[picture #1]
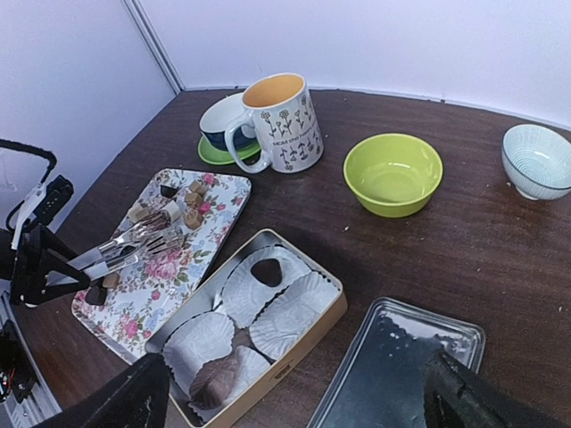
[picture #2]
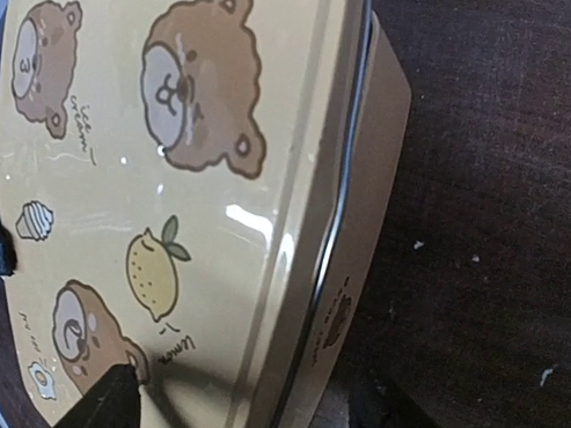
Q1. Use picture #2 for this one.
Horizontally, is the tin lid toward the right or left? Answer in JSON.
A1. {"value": "left"}

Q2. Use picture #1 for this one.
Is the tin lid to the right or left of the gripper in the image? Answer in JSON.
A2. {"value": "right"}

